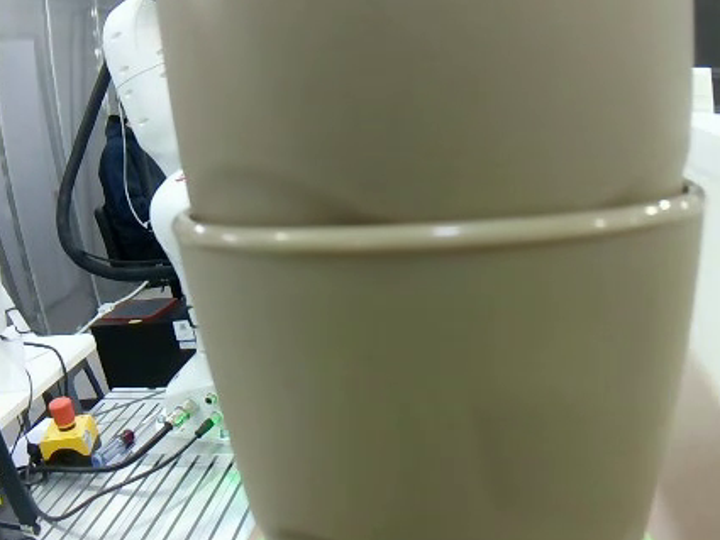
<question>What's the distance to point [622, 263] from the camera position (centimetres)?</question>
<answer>The distance from the camera to point [622, 263] is 6.0 centimetres.</answer>
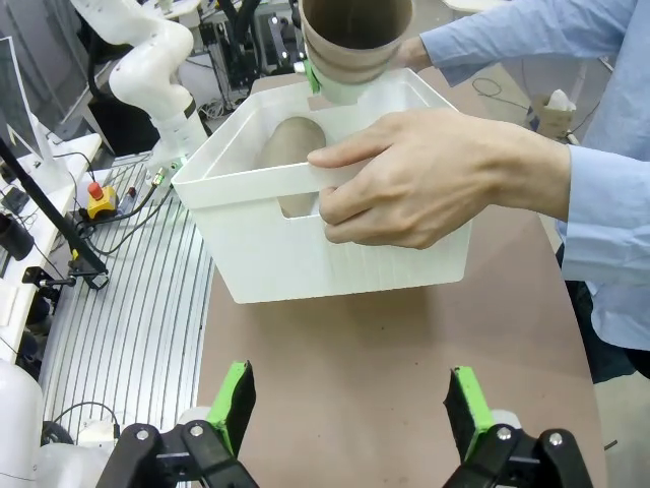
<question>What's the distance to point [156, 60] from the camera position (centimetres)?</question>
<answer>The distance from the camera to point [156, 60] is 62.5 centimetres.</answer>
